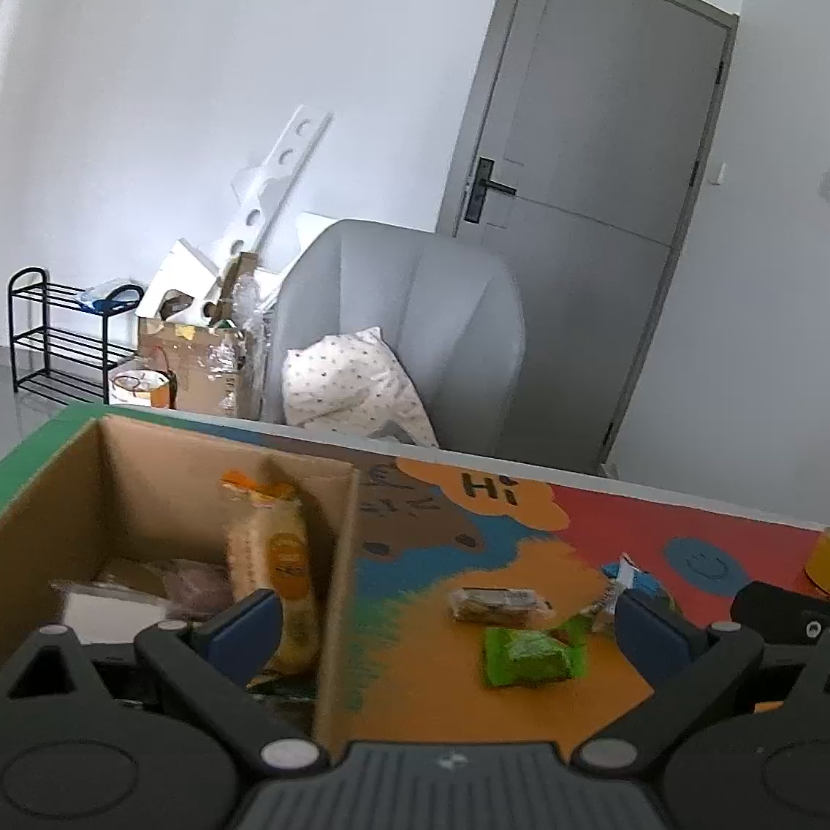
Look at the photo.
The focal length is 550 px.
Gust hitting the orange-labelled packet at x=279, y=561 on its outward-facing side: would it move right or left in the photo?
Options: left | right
right
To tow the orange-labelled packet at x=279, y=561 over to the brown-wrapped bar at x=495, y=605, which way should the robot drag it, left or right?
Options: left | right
right
